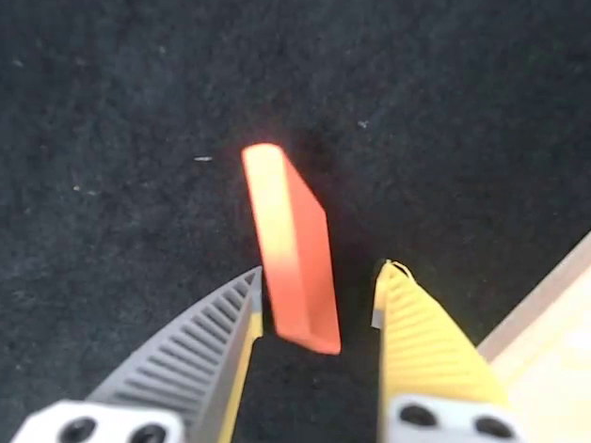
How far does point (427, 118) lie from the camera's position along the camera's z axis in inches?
4.26

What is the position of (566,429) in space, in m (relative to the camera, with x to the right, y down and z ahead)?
(0.097, 0.074, 0.155)

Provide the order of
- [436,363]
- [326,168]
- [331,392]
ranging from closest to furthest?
[436,363]
[326,168]
[331,392]

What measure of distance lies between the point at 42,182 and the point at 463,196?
0.109m

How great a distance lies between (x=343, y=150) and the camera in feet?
0.357

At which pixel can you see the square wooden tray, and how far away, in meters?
[551,324], 0.133 meters

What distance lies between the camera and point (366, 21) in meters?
0.098

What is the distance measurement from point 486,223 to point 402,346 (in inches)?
1.92

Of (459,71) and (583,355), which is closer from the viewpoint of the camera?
(459,71)

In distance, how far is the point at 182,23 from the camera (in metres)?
0.095

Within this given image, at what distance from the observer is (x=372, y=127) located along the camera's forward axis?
0.353ft

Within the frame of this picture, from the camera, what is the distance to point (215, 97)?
10.2 cm

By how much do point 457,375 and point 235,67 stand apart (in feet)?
0.268

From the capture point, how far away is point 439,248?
12.2 cm

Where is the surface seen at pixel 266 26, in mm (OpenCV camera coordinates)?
(-7, -44, 97)

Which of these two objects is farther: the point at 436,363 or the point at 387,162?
the point at 387,162

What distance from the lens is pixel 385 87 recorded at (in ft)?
0.342

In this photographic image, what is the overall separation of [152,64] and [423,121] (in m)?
0.067
